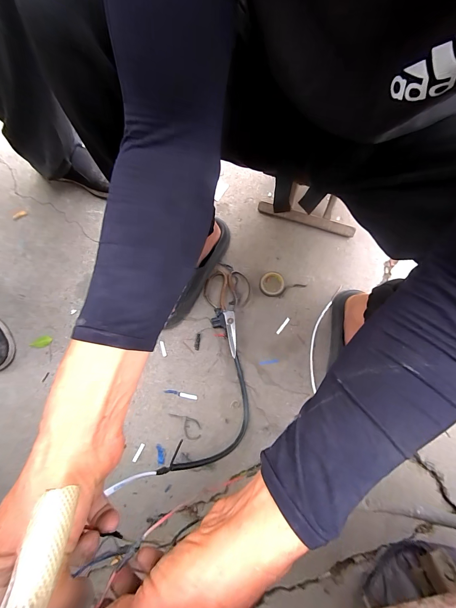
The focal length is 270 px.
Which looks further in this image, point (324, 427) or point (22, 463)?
point (22, 463)

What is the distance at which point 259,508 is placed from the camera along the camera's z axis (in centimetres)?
17.3

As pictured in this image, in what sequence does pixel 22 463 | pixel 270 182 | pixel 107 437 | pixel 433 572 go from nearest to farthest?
pixel 107 437, pixel 433 572, pixel 22 463, pixel 270 182

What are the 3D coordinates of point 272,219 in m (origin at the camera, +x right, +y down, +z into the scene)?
(0.113, -0.215, 0.681)

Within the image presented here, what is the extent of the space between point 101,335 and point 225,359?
42.3 cm

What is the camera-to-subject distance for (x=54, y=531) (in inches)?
5.23

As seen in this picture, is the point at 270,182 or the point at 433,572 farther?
the point at 270,182

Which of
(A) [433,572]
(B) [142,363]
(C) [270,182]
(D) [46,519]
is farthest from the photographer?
(C) [270,182]

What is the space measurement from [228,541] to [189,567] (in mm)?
26

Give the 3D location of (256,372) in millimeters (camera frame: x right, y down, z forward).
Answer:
(63, 152, 596)

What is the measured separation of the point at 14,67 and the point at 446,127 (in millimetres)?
604

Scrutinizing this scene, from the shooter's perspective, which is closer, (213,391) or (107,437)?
(107,437)

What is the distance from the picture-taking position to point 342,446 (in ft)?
0.571

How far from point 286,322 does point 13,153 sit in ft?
2.790

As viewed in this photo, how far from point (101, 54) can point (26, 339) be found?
60.6cm

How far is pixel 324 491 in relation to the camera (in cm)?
16.5

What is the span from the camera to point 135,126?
21.4 cm

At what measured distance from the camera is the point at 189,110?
21.1 cm

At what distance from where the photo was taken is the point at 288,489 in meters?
0.170

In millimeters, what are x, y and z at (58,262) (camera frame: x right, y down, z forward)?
(-422, -104, 667)

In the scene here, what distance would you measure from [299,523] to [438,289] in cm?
17.8

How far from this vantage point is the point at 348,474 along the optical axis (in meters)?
0.169

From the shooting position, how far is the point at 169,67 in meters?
0.193
